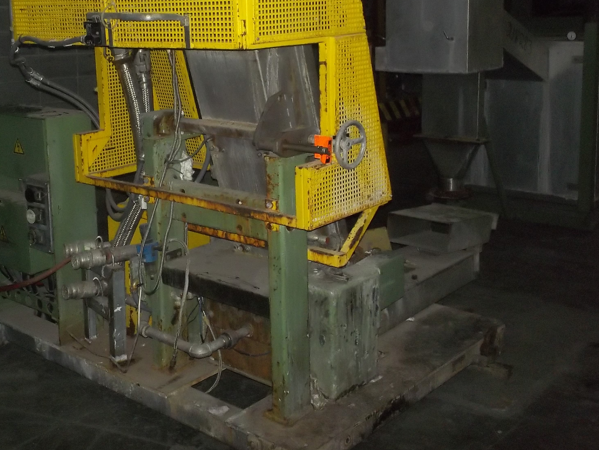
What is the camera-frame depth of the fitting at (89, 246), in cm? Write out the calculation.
Opposite edges: (65, 253), (109, 242)
Real span across the view ≈ 21.2 cm
Span in pixels = sqrt((109 - 65)^2 + (253 - 242)^2) = 45 px
Focal length ≈ 900 px
Distance = focal length * real span / span in pixels = 900 * 21.2 / 45 = 424.0 cm
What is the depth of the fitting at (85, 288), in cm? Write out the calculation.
Opposite edges: (62, 292), (107, 285)
Real span across the view ≈ 21.0 cm
Span in pixels = sqrt((107 - 62)^2 + (292 - 285)^2) = 46 px
Distance = focal length * real span / span in pixels = 900 * 21.0 / 46 = 410.9 cm
